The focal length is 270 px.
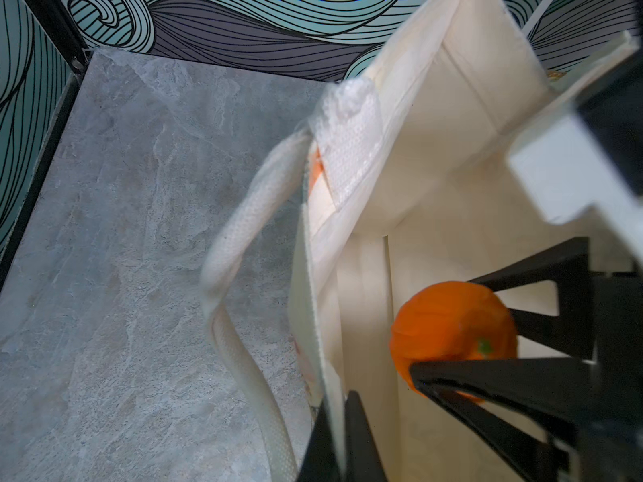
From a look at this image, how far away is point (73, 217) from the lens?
13.88 inches

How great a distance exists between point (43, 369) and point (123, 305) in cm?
8.4

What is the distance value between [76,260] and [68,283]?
0.03 metres

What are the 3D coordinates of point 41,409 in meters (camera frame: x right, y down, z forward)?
(-0.272, 0.154, 0.278)

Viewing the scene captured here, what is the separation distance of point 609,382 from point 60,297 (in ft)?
1.47

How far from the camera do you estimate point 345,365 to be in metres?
0.33

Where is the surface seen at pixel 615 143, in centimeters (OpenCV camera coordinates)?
(8.2, -2.5, 7.0)

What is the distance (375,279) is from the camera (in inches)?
14.86

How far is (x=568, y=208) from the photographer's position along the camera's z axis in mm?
83

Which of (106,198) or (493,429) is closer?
(493,429)

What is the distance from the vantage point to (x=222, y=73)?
483 mm

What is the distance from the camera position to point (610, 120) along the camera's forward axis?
69 mm

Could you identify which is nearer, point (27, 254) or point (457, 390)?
point (457, 390)

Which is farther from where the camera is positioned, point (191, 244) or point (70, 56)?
point (70, 56)

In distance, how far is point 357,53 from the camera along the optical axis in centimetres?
50.6

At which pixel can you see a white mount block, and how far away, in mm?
[562, 167], 80 mm

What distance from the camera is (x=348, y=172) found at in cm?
9.8

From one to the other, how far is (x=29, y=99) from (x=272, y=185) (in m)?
0.53
